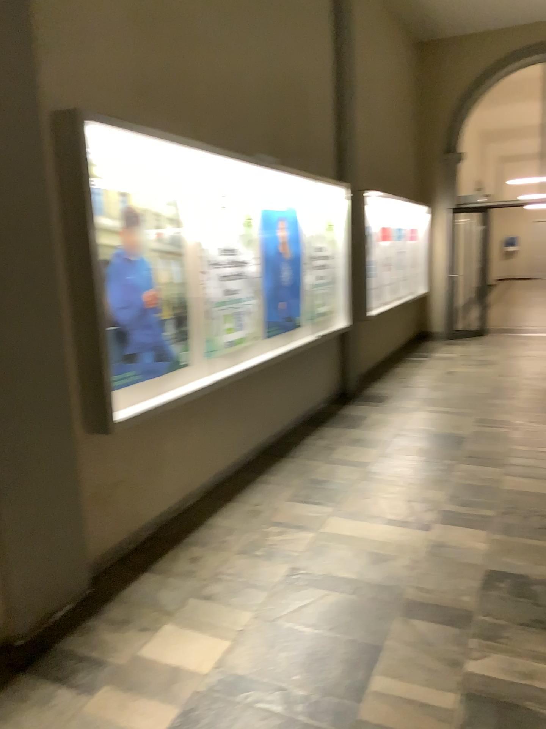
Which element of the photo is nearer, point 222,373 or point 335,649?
point 335,649

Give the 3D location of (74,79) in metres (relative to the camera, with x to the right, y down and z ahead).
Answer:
(-0.90, -1.26, 2.75)

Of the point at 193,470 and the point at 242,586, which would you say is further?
the point at 193,470

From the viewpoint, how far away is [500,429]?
4.95m

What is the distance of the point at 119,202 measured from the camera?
299 centimetres

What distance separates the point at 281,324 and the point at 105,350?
218cm

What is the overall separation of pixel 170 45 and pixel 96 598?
2.96 meters

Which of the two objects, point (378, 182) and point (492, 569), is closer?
point (378, 182)

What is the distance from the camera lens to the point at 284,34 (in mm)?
4738

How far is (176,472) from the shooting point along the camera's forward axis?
3625mm

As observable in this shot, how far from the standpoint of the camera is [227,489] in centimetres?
407

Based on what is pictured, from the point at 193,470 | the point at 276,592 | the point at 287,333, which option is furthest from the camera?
the point at 287,333

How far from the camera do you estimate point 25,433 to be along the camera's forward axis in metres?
2.46

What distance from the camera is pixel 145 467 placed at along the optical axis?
10.9ft

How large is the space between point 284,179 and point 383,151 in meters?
2.38

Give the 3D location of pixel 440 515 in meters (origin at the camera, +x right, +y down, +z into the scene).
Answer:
(0.99, 0.93, 3.53)

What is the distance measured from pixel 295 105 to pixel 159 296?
2530mm

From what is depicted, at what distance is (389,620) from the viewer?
2.56 m

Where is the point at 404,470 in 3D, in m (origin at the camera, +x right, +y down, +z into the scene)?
(0.93, 0.80, 4.27)

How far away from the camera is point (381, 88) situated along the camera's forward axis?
256 centimetres

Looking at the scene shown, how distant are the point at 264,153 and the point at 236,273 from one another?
3.35ft

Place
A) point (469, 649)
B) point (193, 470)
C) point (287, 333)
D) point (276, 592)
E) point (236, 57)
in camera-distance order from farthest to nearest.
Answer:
1. point (287, 333)
2. point (236, 57)
3. point (193, 470)
4. point (276, 592)
5. point (469, 649)

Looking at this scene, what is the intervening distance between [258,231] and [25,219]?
2.23m
